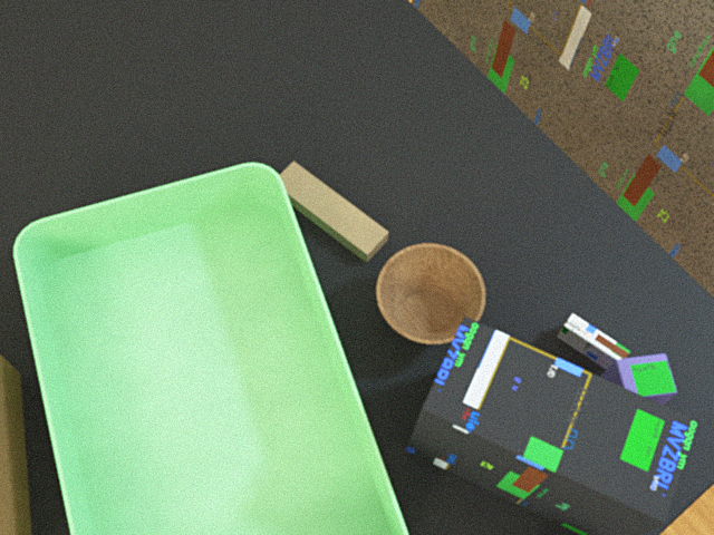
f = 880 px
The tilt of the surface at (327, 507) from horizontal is 0°.
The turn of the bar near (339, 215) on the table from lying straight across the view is 40°.
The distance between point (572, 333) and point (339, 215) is 20.8 centimetres.
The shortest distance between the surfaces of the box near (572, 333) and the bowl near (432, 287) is 6.7 centimetres.
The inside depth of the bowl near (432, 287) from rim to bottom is 3.9 centimetres.
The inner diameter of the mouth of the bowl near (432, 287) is 7.7 centimetres.
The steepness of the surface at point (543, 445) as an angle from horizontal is 0°.
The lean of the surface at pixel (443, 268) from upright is 28°.
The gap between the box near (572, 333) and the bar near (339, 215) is 15.7 centimetres.
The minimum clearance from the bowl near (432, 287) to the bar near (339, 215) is 3.3 centimetres.
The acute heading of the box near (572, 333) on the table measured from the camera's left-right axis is 36°.
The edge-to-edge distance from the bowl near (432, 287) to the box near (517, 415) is 0.7 centimetres.
